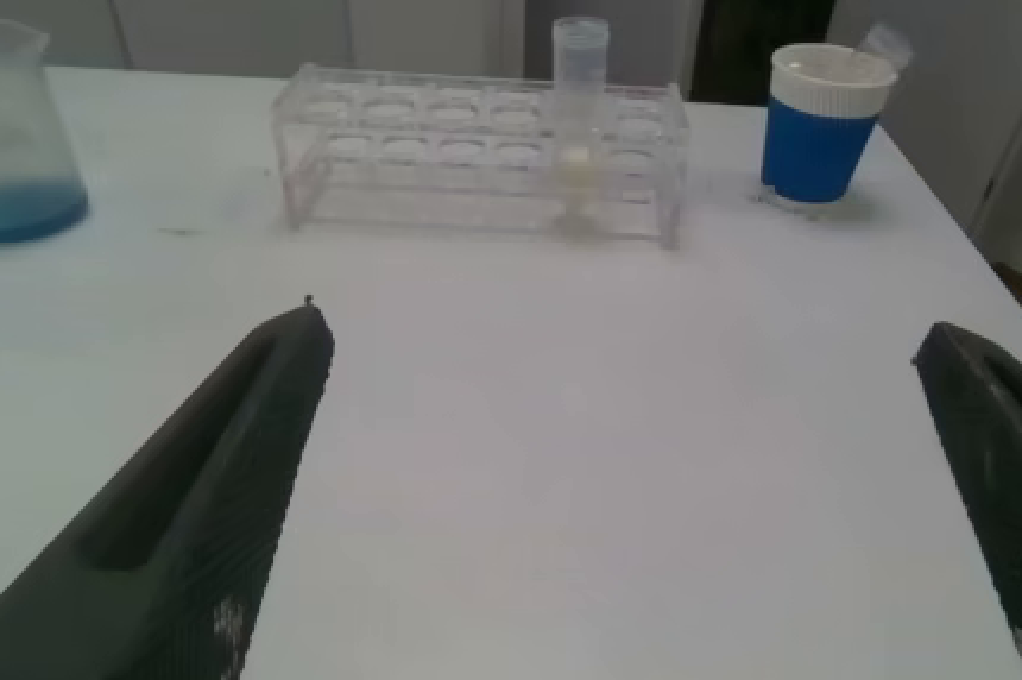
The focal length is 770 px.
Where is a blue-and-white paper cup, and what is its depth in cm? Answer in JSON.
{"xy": [833, 79], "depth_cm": 49.6}
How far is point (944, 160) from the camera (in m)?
1.532
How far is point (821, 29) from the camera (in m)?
2.379
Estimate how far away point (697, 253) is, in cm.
47.0
